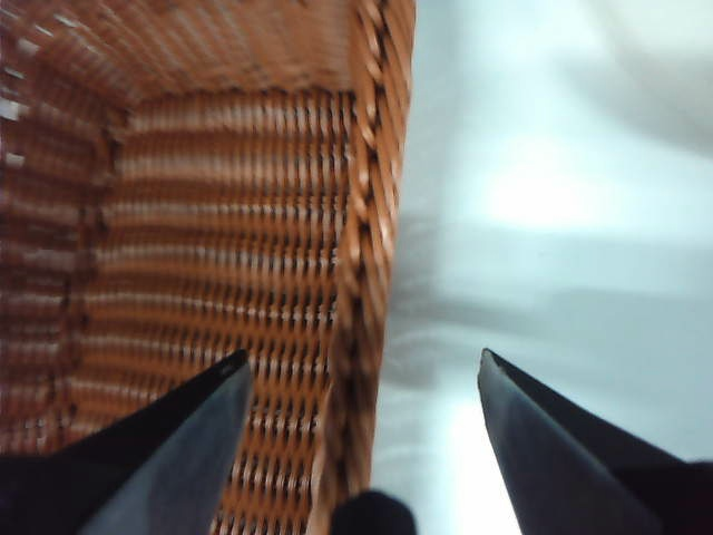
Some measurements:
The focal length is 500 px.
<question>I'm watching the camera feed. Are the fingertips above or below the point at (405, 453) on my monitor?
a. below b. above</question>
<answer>b</answer>
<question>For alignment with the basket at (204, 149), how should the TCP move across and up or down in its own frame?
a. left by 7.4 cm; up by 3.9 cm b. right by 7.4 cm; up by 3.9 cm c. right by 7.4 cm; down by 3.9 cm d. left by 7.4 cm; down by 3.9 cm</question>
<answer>a</answer>
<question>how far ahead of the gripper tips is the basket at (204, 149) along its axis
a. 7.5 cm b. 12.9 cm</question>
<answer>b</answer>
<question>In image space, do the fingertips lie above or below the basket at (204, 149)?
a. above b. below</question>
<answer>b</answer>
